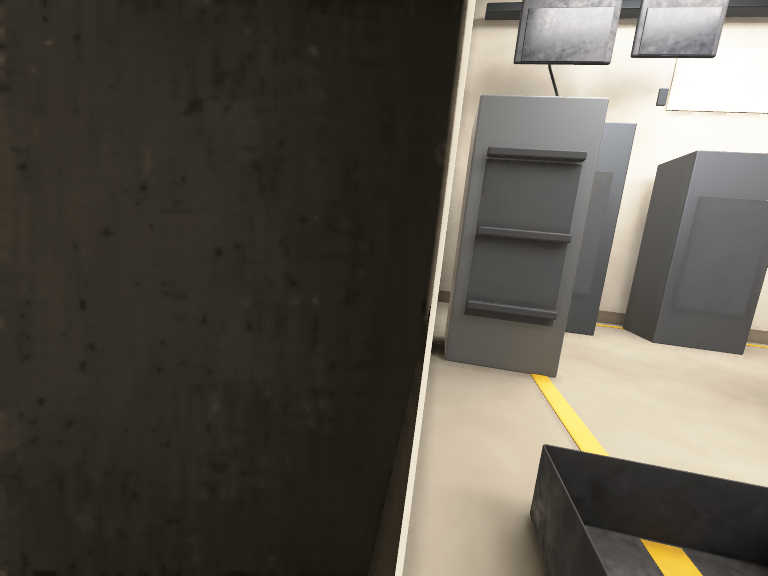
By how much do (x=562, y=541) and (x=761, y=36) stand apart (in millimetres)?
4297

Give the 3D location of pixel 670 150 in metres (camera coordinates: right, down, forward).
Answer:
(2.547, -1.222, 2.880)

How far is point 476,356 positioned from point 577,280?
1.415 m

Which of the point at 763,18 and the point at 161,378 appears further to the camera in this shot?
the point at 763,18

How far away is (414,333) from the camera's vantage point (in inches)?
41.92

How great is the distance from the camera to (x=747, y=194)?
2306 millimetres

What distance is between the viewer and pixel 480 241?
1573 mm

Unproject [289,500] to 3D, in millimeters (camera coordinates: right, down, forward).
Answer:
(-48, 107, 163)

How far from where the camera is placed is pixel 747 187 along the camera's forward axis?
2.301 meters

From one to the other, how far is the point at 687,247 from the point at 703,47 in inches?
55.40

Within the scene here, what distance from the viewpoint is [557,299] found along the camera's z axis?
5.088 ft

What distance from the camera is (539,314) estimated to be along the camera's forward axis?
152.7cm

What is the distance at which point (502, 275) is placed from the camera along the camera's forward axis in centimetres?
157.5

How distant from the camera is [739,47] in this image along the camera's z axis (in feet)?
8.801

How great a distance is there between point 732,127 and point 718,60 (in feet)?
1.857

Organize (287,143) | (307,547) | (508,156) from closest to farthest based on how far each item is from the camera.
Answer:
1. (287,143)
2. (307,547)
3. (508,156)

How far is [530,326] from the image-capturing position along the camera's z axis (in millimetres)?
1590

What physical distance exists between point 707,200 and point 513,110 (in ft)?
6.442

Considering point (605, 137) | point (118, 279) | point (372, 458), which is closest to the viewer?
point (118, 279)

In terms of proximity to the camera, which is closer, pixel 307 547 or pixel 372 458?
pixel 307 547

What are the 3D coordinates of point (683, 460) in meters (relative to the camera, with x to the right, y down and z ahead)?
(0.950, 0.547, 1.027)

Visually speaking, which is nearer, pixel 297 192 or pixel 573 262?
pixel 297 192

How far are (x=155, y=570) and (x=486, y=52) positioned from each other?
387.7 centimetres
